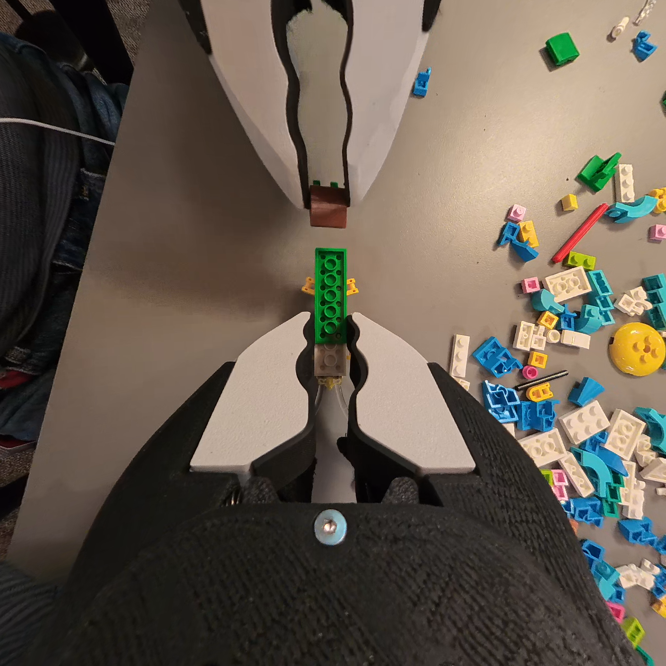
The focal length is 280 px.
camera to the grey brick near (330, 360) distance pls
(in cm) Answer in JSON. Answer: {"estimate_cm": 13.9}
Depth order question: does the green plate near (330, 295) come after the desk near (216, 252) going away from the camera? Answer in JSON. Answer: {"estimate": false}
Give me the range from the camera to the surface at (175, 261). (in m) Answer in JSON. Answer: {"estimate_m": 0.163}
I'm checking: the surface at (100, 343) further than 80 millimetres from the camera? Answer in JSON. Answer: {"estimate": true}
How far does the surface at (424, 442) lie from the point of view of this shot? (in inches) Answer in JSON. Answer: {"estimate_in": 2.7}
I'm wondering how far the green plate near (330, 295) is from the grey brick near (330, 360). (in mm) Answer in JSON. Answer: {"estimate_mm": 32}
